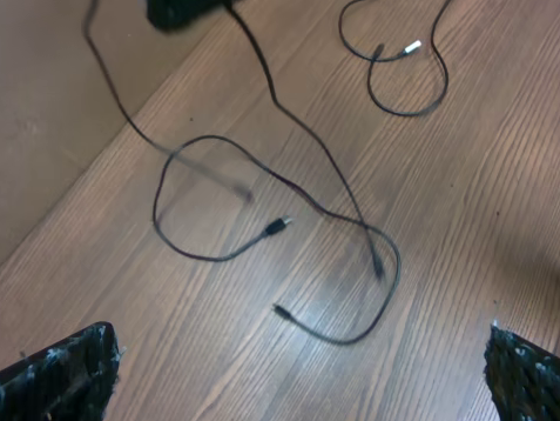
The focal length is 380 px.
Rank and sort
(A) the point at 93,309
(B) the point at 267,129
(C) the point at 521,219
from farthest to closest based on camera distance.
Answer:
(B) the point at 267,129 > (A) the point at 93,309 > (C) the point at 521,219

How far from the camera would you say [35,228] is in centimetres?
62.1

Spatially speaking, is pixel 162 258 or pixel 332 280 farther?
pixel 162 258

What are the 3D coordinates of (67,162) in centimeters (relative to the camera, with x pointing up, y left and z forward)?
(7.4, 32.9, 61.6)

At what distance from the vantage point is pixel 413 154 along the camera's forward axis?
0.583 meters

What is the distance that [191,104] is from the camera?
67.1 cm

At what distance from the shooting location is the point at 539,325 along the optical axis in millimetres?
472

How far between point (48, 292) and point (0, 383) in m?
0.595

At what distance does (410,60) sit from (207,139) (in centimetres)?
37.6

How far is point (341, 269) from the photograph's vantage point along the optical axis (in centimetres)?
53.3

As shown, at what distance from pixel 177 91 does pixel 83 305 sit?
380mm

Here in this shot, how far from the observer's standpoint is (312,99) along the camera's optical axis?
0.645m

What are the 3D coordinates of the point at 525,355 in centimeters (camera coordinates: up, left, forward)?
(-3.1, -5.2, 7.6)

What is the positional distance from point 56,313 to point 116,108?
0.327 metres

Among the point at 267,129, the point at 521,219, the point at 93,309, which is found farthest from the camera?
the point at 267,129

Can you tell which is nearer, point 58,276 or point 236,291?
point 236,291

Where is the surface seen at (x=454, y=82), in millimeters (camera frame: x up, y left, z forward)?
(215, -296, 622)

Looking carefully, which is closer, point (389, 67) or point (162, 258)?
point (162, 258)

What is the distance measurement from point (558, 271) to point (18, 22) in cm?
75.4

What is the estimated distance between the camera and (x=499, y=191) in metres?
0.544

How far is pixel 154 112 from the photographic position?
0.675 metres

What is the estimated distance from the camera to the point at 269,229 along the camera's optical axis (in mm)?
567

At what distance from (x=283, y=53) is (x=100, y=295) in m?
0.500
